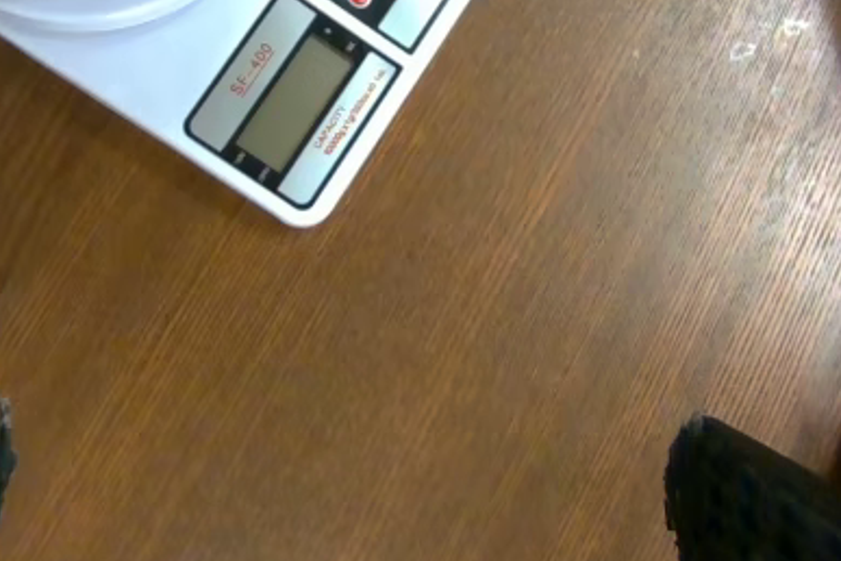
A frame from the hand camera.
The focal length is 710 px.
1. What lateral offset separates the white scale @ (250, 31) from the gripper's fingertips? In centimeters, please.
3.7 centimeters to the left.
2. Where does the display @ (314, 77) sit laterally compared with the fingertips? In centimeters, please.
1.4 centimeters to the left.
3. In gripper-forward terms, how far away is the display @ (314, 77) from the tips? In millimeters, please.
190 millimeters.
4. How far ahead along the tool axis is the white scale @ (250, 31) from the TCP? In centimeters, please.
19.6 centimeters.
